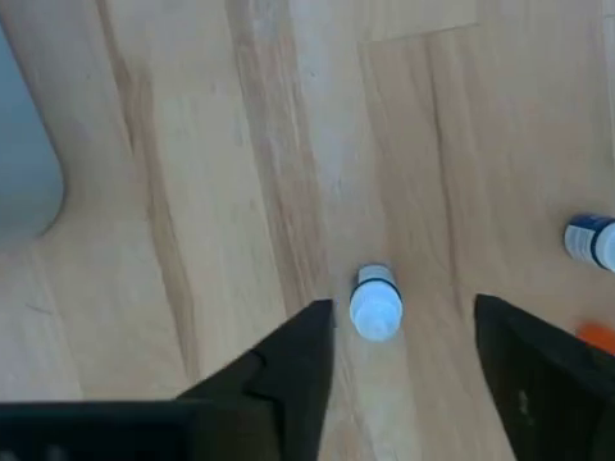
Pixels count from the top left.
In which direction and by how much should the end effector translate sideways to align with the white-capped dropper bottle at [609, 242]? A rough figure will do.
right by 69 millimetres
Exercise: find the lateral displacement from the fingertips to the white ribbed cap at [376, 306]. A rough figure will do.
left by 6 millimetres
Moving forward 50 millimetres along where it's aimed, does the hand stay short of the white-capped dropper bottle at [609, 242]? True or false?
false
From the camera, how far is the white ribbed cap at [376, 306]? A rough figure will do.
approximately 124 millimetres
